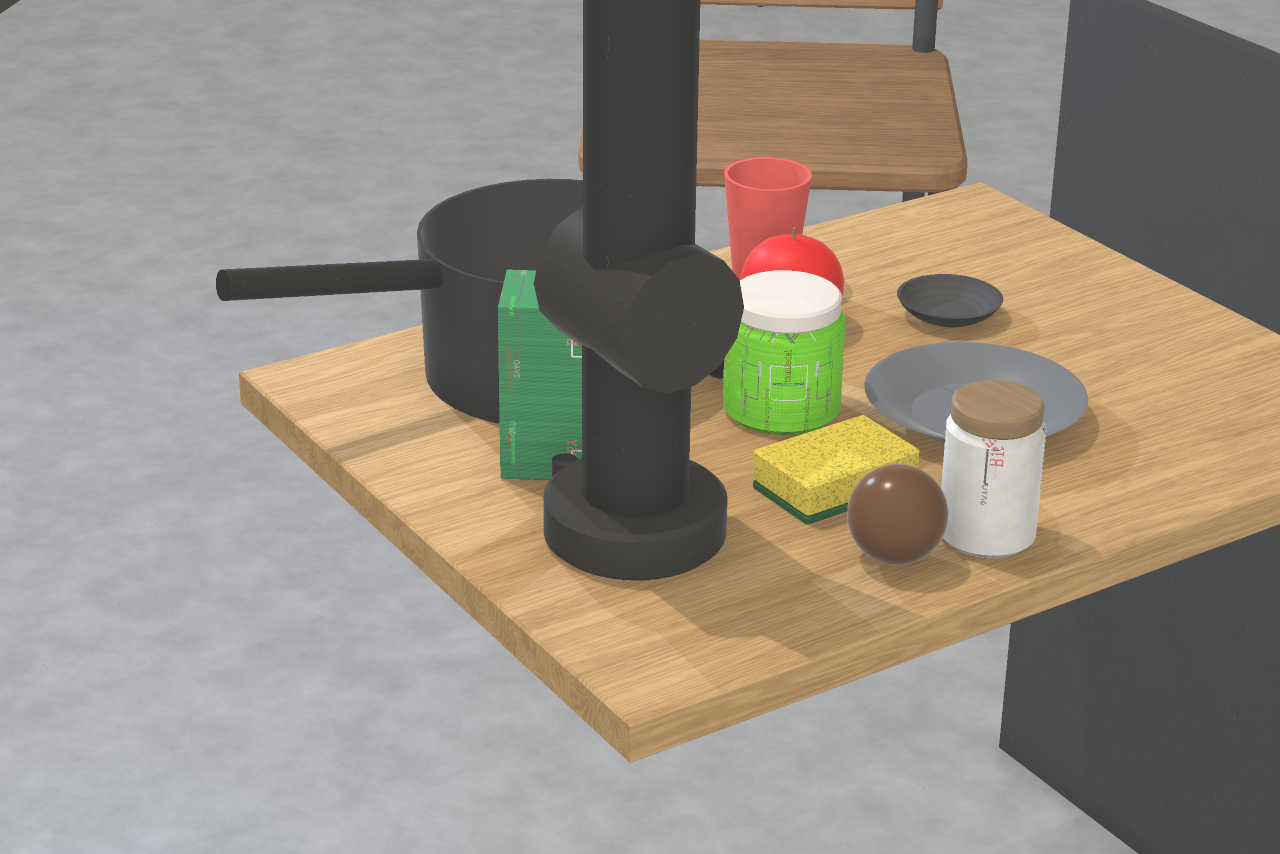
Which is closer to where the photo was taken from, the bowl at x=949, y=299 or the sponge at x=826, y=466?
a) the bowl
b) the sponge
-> b) the sponge
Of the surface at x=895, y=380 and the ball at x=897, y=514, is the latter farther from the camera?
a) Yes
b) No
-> b) No
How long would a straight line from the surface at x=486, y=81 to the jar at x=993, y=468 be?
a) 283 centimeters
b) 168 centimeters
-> a) 283 centimeters
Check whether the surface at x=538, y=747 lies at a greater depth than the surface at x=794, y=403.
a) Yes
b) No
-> a) Yes
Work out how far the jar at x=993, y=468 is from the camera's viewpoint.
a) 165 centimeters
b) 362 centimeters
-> a) 165 centimeters
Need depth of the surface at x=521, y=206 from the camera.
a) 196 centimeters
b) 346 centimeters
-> a) 196 centimeters
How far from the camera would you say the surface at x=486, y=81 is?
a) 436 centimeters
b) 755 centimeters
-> a) 436 centimeters
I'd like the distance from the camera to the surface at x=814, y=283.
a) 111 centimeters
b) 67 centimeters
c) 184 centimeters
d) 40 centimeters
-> c) 184 centimeters
